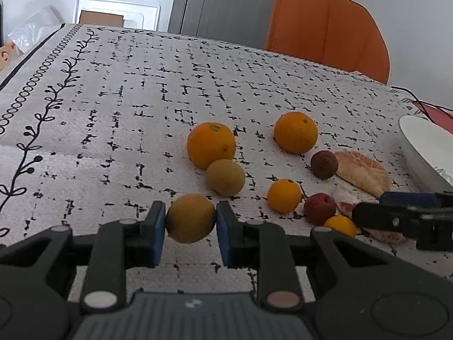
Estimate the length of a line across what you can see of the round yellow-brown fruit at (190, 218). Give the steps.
Real size ≈ 2.3 cm
Edges: (190, 193), (190, 242)
Size in pixels = 242 − 193 = 49 px
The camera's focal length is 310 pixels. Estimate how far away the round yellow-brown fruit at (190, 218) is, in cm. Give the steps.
Distance from the camera = focal length × real size / size in pixels = 310 × 2.3 / 49 = 14.6 cm
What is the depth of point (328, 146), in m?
0.313
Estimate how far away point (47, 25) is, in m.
1.385
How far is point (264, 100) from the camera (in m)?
0.358
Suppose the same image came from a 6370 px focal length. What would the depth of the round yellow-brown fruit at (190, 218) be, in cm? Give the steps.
Distance from the camera = focal length × real size / size in pixels = 6370 × 2.3 / 49 = 299.0 cm
